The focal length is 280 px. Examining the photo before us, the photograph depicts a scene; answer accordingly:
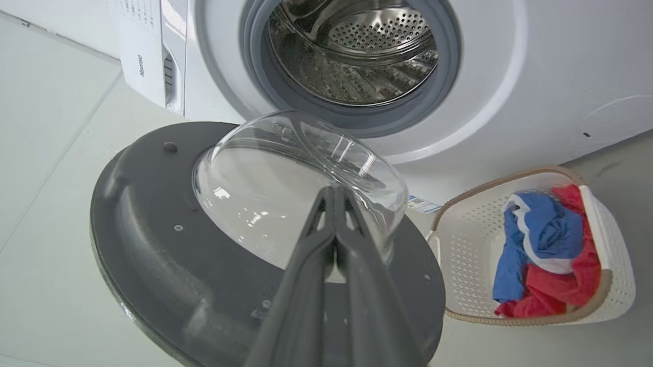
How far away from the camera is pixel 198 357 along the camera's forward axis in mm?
195

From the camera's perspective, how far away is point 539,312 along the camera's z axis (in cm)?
41.4

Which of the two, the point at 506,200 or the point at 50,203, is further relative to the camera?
the point at 50,203

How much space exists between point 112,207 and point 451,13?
429 millimetres

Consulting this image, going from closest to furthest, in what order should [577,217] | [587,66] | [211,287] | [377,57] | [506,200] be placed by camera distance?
[211,287]
[587,66]
[577,217]
[506,200]
[377,57]

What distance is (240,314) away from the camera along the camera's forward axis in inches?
8.08

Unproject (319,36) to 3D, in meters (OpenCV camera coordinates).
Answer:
(-0.022, -0.435, 0.807)

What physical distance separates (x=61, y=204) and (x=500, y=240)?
1.352 meters

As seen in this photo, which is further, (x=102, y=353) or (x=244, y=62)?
(x=102, y=353)

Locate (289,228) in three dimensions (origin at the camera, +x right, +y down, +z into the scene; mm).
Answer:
(-35, 42, 260)

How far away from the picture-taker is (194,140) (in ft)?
1.138

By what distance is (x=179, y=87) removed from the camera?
0.526 metres

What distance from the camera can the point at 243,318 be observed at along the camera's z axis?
20.4 cm

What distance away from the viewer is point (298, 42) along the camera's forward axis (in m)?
0.774

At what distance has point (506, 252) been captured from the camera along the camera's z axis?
51.9 centimetres

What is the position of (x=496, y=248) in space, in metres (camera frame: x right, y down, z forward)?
(0.381, 0.146, 0.613)

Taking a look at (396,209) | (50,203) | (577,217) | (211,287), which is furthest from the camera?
(50,203)

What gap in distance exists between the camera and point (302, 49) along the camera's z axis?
78.0 cm

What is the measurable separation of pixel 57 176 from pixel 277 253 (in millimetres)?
1137

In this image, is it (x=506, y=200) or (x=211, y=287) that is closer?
(x=211, y=287)

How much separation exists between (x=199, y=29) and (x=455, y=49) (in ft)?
1.218

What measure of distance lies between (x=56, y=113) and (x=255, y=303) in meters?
1.240

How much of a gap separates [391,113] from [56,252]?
46.31 inches
